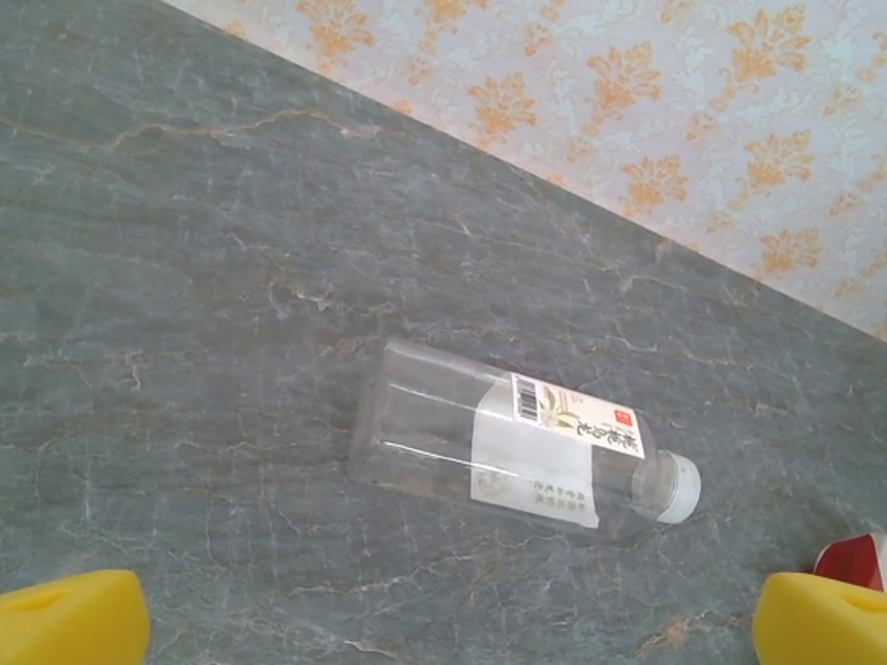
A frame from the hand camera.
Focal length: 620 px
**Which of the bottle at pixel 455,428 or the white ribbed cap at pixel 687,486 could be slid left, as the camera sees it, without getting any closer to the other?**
the bottle

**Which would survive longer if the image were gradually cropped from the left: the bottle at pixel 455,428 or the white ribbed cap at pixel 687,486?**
the white ribbed cap

